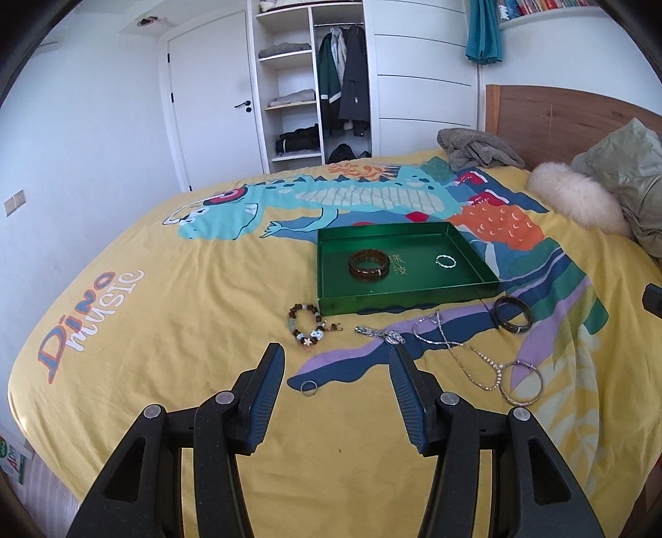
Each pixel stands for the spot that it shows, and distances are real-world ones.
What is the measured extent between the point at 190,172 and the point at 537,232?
2700 mm

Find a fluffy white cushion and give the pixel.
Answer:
[575, 199]

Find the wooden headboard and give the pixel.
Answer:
[559,112]

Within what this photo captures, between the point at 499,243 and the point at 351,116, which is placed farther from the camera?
the point at 351,116

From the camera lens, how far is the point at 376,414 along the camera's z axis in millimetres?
257

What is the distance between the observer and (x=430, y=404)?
2.90 inches

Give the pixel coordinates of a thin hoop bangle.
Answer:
(522, 383)

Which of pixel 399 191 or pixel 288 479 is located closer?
pixel 288 479

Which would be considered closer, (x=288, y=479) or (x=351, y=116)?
(x=288, y=479)

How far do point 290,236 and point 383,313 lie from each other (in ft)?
1.003

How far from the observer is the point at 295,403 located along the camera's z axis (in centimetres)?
27.6

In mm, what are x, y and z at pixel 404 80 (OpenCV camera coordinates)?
(419, -1237, 1165)

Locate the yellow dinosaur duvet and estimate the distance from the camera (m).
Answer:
(166,311), 0.405 m

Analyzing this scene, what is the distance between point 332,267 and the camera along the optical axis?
472 millimetres

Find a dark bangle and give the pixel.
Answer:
[513, 315]

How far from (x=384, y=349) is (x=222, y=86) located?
2422 millimetres

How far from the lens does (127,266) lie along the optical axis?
55.7cm

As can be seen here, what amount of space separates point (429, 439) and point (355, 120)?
1714mm

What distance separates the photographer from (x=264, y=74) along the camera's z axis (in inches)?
49.52

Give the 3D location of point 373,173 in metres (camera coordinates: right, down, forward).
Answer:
(0.149, -0.435, 0.951)

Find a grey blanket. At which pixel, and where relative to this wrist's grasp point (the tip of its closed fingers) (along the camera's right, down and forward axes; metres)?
(476, 147), offset (0.509, -0.525, 0.601)

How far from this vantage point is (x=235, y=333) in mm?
362

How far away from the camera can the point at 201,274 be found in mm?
484
